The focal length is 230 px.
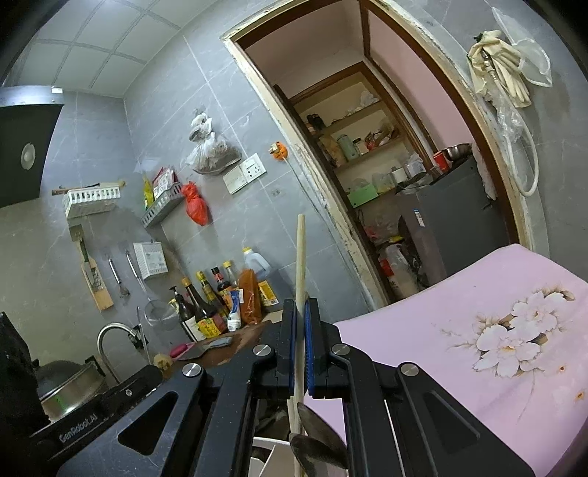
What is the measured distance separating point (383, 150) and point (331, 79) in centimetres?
84.2

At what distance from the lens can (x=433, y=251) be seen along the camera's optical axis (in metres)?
1.092

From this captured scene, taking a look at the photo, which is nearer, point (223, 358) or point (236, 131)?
point (223, 358)

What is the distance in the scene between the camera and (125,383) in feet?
0.353

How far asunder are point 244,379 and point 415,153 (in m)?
2.080

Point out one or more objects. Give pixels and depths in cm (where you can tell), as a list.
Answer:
- holder (266, 454)
- pink flowered tablecloth (477, 323): 24.1 cm
- thin wooden chopstick (300, 256)

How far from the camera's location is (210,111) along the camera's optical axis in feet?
2.582

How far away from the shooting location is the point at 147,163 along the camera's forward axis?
37.22 inches

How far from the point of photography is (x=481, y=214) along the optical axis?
88.8 cm

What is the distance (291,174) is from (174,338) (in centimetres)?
81.0

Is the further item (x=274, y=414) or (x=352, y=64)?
(x=352, y=64)

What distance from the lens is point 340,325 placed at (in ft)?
1.486

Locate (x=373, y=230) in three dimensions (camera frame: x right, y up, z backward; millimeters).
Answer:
(648, 141, -1812)

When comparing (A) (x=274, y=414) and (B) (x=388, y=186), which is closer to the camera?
(A) (x=274, y=414)

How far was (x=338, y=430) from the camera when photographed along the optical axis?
0.210m

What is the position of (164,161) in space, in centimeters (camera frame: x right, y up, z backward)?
(-63.5, 41.9, -90.8)

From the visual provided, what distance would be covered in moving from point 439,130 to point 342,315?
1.422 metres

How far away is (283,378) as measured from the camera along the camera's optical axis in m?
0.070
